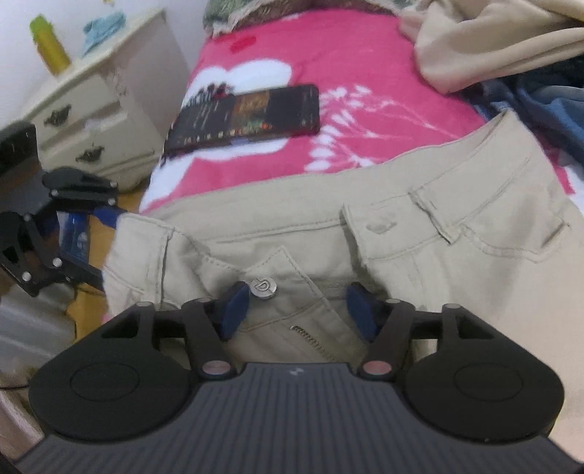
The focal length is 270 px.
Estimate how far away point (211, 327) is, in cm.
7.3
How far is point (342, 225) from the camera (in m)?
0.160
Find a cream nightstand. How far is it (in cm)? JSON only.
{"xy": [91, 109], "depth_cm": 52.2}
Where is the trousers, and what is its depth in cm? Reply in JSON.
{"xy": [299, 219], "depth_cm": 16.3}
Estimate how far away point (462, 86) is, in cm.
19.9
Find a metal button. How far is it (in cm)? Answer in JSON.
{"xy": [263, 286], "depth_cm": 13.4}
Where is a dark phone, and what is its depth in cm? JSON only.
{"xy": [248, 117], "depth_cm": 23.4}
